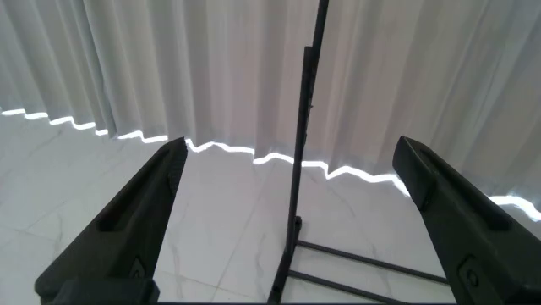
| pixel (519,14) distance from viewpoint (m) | 1.002 |
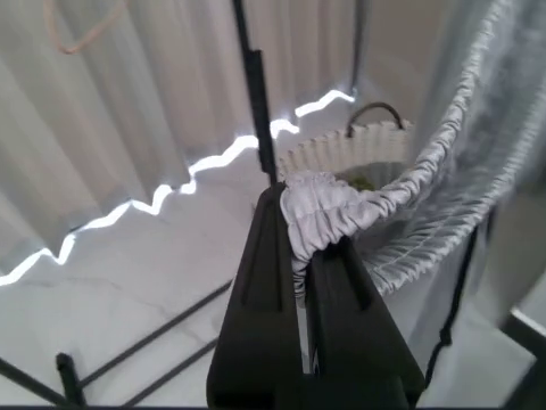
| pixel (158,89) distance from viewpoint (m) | 1.318 |
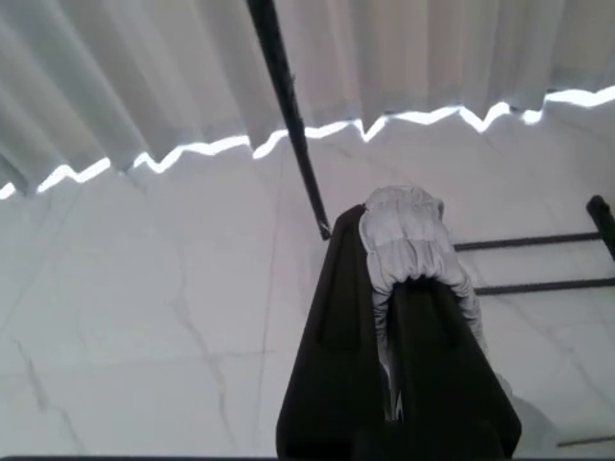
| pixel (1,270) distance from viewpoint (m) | 1.404 |
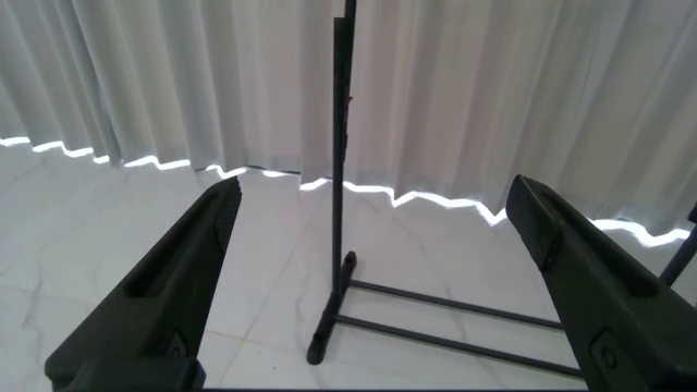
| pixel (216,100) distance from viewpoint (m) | 1.459 |
